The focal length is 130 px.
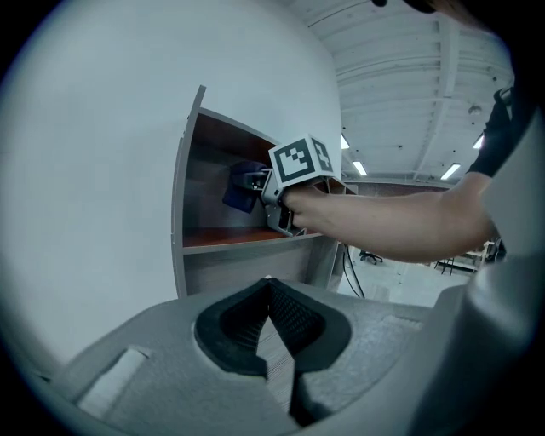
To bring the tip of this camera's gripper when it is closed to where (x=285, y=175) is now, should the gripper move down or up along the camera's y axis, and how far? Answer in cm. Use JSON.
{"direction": "up", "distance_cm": 11.4}

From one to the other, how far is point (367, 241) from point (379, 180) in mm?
6544

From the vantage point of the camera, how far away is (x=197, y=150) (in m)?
0.267

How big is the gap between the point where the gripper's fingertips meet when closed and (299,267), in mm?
589

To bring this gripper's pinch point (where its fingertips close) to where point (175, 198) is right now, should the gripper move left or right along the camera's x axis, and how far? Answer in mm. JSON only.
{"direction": "left", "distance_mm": 140}

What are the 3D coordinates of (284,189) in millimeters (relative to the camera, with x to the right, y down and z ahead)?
(21, -42, 198)

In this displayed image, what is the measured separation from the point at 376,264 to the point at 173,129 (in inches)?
162.88

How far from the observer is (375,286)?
643 millimetres

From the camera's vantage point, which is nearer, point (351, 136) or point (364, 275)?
point (364, 275)

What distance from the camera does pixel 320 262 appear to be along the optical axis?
0.643 meters

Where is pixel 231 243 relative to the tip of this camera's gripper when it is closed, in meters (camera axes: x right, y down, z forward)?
(-0.082, -0.004, 0.116)

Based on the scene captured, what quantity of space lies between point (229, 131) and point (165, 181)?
0.597 feet

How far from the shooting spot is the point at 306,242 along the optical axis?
640 millimetres

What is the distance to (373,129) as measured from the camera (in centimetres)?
206.9

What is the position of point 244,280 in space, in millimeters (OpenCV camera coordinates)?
(-93, 225, 417)

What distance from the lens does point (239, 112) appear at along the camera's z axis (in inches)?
12.74

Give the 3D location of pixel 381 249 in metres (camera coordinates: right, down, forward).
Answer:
(0.158, 0.047, 0.148)

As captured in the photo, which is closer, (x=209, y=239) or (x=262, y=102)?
(x=209, y=239)

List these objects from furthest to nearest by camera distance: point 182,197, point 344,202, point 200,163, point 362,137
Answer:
point 362,137 > point 200,163 > point 344,202 > point 182,197

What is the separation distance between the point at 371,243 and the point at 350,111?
9.624 feet

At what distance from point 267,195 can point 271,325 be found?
46.1cm

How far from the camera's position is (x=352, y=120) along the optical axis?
205.0cm

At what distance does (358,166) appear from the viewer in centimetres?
360.0

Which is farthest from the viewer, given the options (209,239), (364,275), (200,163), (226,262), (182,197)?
(364,275)

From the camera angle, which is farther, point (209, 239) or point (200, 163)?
point (200, 163)

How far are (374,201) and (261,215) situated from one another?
1.065 ft

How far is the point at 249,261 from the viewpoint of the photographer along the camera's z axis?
0.419 m
